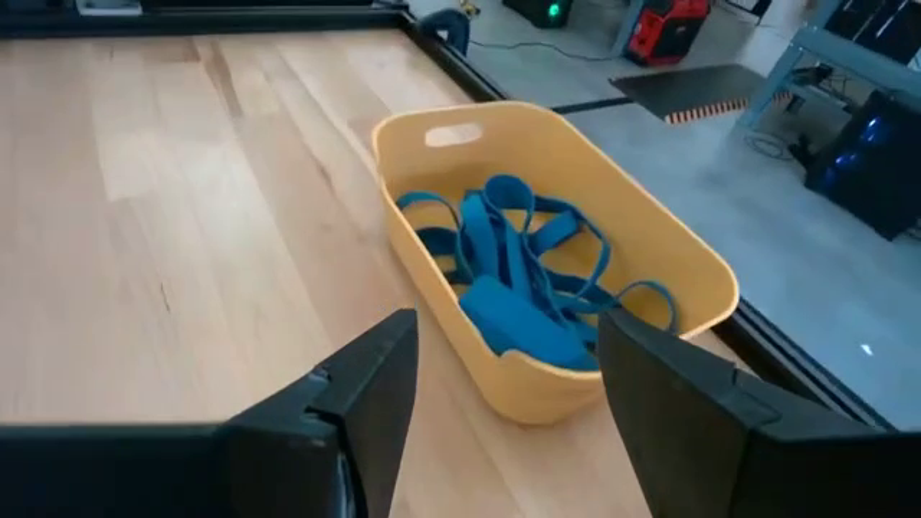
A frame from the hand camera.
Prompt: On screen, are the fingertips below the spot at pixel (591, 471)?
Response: No.

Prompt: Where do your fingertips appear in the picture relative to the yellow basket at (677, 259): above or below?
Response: Below.

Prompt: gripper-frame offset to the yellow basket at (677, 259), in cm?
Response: right 11.8 / down 4.4 / forward 16.2

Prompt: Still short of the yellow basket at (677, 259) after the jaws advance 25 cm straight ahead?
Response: No.

